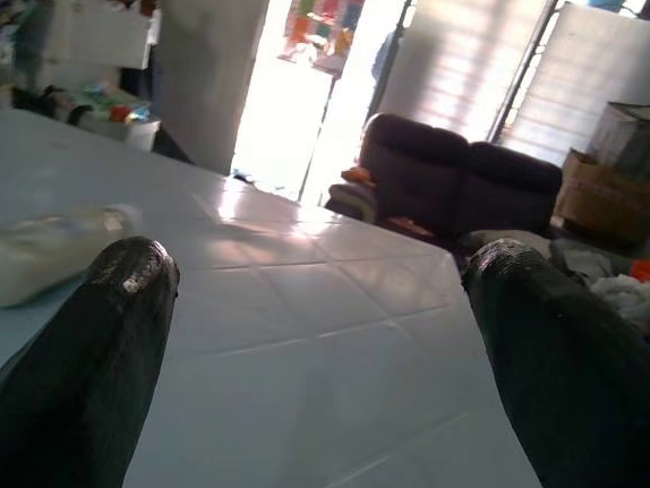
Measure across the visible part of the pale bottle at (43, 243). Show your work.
Real size ≈ 4.3 cm
Edges: (39, 217), (50, 288)
Size in the image = √((50 − 39)² + (288 − 217)²) = 72 px
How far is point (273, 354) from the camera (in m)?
0.285
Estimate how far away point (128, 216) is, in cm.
35.2
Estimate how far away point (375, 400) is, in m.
0.268
